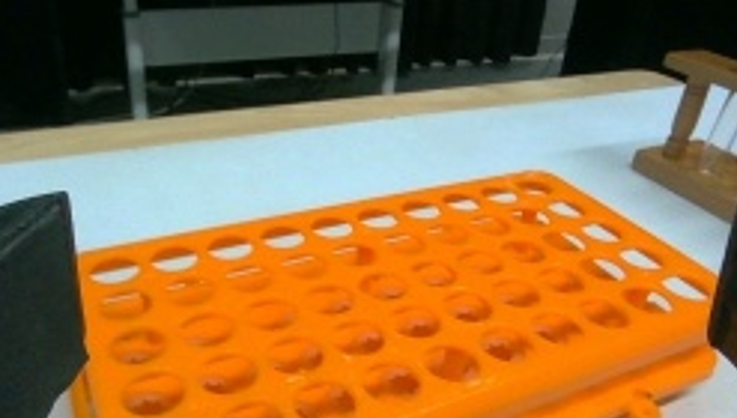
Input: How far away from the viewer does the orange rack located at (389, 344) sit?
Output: 22 centimeters
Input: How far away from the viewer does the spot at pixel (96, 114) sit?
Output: 193 centimeters
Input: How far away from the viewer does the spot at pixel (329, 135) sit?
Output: 48 centimeters
